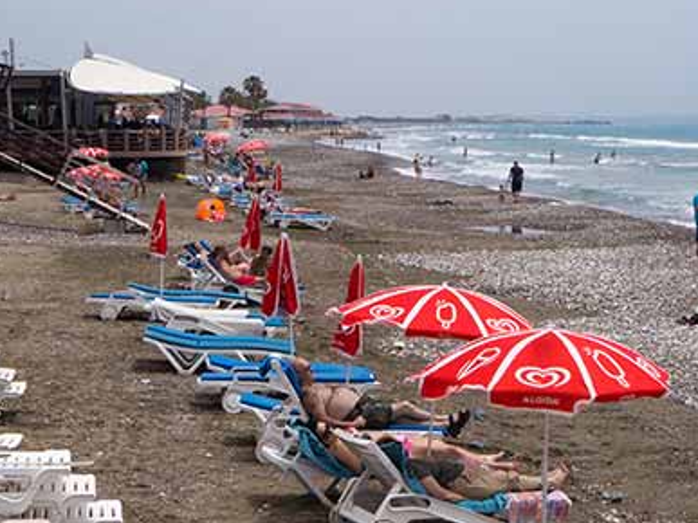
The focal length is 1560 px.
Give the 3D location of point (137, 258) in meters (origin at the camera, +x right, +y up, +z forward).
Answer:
(-3.67, 0.02, 28.44)

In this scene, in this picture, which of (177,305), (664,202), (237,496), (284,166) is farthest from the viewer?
(284,166)

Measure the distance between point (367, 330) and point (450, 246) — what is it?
14.9 meters

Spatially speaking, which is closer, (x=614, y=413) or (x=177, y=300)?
(x=614, y=413)

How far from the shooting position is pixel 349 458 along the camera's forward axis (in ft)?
35.6

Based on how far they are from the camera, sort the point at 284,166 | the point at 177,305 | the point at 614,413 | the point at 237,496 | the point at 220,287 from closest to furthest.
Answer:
the point at 237,496 → the point at 614,413 → the point at 177,305 → the point at 220,287 → the point at 284,166

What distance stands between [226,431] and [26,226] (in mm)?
21274

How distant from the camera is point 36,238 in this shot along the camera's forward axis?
31.8m

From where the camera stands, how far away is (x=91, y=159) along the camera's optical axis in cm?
4037

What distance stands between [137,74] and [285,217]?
471cm

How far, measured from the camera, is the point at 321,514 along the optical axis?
11.2 metres

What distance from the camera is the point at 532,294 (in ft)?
84.3

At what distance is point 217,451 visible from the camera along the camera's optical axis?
13.0 m

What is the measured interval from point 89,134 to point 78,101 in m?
1.00

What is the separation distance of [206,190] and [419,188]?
13.6 metres

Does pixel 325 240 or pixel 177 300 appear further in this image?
pixel 325 240

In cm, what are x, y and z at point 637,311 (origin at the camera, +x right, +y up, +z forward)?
(437, -74, 2337)

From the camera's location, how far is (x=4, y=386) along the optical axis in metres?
14.4

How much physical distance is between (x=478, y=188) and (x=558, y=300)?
121ft

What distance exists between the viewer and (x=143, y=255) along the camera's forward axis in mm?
29210

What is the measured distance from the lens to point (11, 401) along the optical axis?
14626 millimetres

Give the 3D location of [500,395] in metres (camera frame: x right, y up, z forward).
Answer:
(0.78, -0.70, 8.05)

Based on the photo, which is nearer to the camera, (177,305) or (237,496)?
(237,496)
